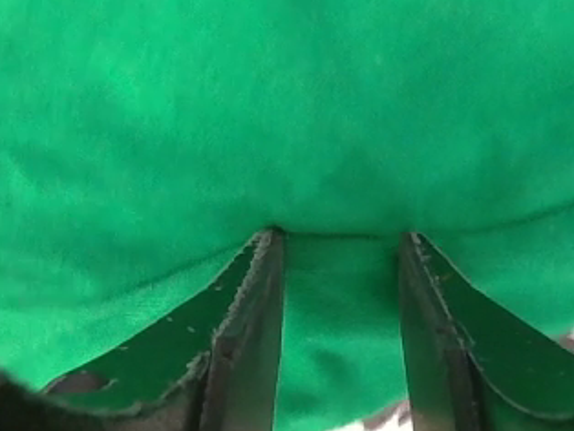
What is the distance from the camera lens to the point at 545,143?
14.1 cm

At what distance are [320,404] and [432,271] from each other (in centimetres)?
6.6

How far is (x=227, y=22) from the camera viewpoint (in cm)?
13.6

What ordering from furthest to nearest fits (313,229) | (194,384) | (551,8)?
(313,229) → (551,8) → (194,384)

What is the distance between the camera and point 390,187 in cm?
14.7

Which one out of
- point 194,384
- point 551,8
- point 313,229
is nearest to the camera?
point 194,384

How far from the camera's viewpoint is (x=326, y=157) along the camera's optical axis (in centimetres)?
14.5

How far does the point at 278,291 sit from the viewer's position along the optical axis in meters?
0.14

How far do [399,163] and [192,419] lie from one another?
88 mm

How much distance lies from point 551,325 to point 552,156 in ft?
0.13

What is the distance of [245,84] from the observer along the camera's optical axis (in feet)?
0.46

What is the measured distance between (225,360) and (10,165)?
8.2cm

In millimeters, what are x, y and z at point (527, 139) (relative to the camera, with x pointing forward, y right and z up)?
(141, 49, 15)

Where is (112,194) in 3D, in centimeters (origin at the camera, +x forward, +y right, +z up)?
(14.9, -3.5, 0.5)

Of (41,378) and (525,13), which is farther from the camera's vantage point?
(41,378)

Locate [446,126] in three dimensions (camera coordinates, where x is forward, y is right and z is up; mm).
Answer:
(141, 32, 18)

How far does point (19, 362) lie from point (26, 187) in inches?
1.67

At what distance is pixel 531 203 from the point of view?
0.15 metres

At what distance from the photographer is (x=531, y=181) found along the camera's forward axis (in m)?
0.14

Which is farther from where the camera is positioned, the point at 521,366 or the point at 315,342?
the point at 315,342

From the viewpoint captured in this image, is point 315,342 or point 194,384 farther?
point 315,342

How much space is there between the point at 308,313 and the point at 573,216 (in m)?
0.06

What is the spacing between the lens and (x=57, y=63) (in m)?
0.14
